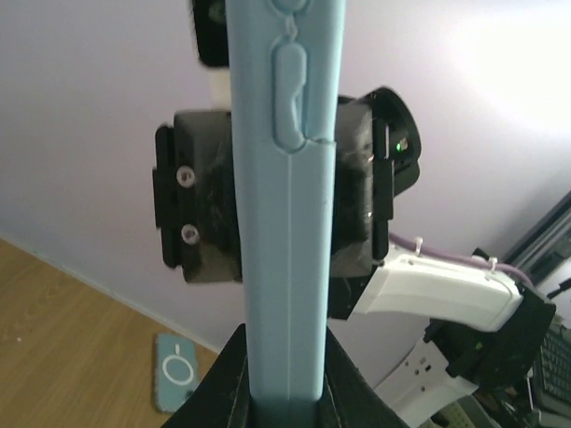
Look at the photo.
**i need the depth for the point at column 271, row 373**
6.3 centimetres

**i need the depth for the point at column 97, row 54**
57.1 centimetres

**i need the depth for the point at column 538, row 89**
61.4 centimetres

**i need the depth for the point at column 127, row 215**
66.6 centimetres

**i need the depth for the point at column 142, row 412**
51.0 centimetres

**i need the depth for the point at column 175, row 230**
15.5 centimetres

